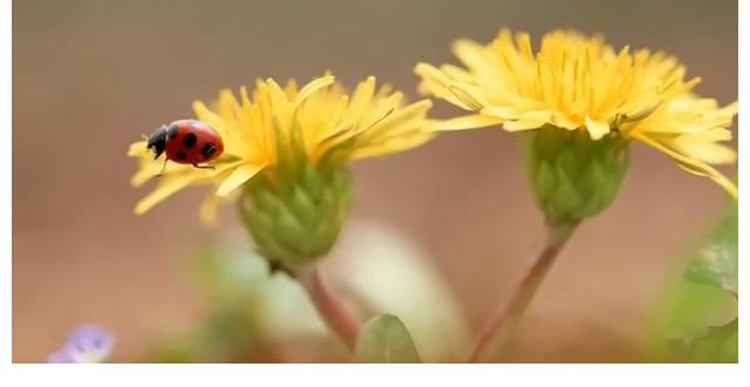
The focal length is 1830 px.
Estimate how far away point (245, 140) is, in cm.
18.2
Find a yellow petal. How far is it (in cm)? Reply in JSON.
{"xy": [693, 165], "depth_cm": 17.5}
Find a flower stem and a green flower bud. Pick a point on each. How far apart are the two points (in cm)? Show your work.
Flower stem: at (520, 297), depth ≈ 18.9 cm
Green flower bud: at (295, 212), depth ≈ 18.0 cm
Offset across the image ≈ 2.4 cm
Depth offset = 18.9 - 18.0 = 0.9 cm
Distance = √(offset across the image² + depth offset²) = √(2.4² + 0.9²) = 2.6 cm
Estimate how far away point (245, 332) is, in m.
0.24
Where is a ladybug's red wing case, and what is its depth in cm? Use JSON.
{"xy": [192, 142], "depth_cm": 17.6}
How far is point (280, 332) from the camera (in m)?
0.24
